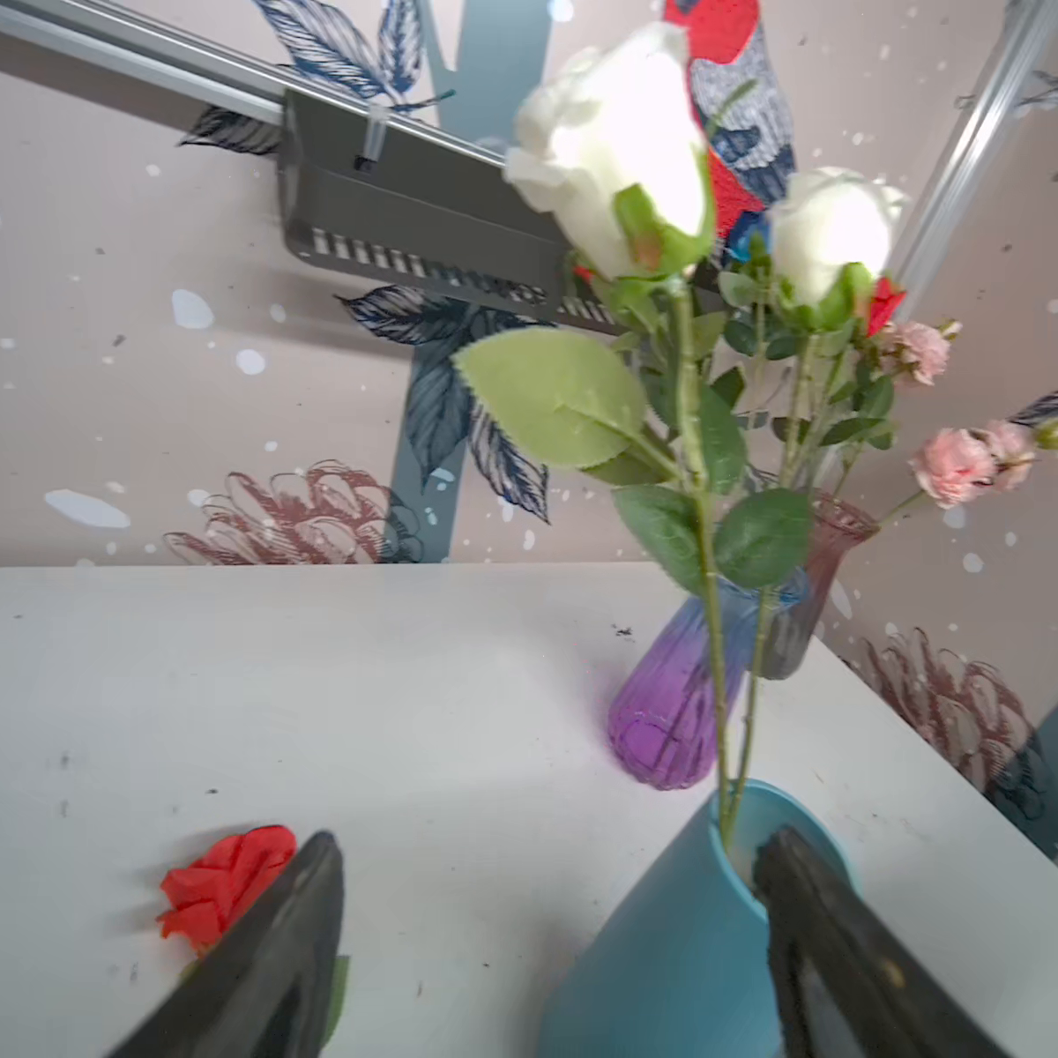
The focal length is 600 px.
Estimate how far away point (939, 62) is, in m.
0.72
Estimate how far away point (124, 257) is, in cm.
48.5
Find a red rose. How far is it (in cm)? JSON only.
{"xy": [210, 890], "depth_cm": 33.7}
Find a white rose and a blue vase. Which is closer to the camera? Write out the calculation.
White rose: pixel (603, 126), depth ≈ 14.8 cm
Blue vase: pixel (668, 986), depth ≈ 26.0 cm
Comparison: 14.8 < 26.0
Answer: white rose
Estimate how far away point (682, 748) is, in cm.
52.9
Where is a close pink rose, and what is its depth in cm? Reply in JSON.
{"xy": [950, 465], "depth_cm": 58.4}
